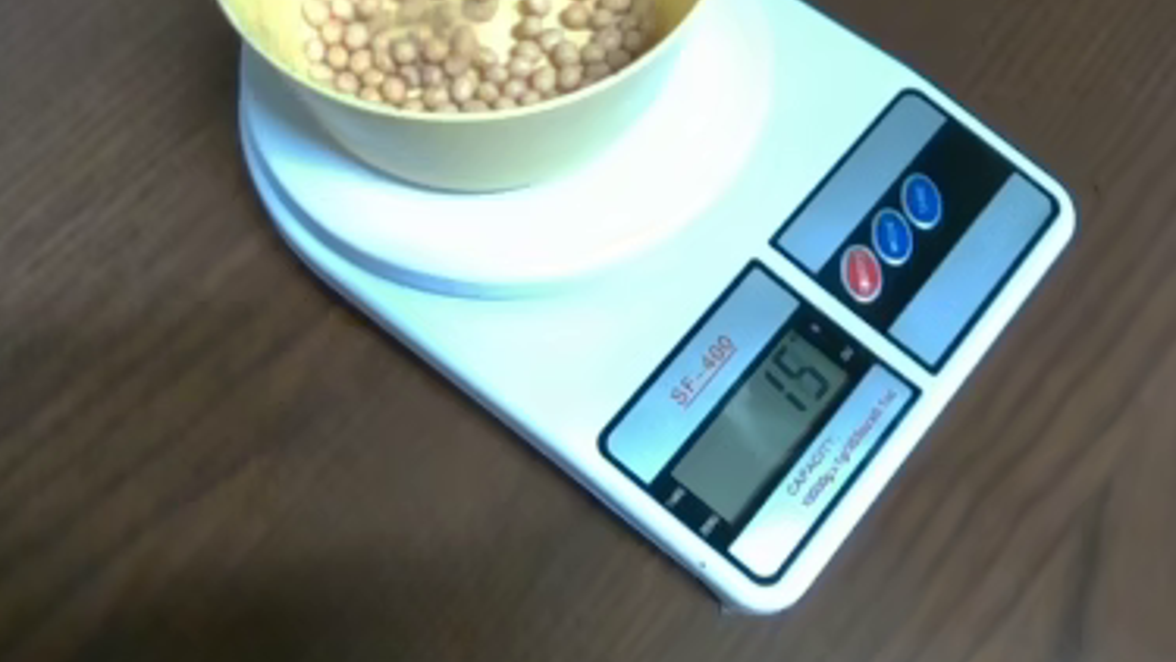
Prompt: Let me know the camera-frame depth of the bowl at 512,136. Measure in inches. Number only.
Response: 8.5

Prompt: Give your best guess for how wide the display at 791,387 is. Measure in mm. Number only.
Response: 19

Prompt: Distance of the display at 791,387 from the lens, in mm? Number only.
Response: 256

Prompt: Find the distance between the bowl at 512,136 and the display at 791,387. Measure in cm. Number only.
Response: 9.3

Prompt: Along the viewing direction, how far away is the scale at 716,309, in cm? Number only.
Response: 26.0

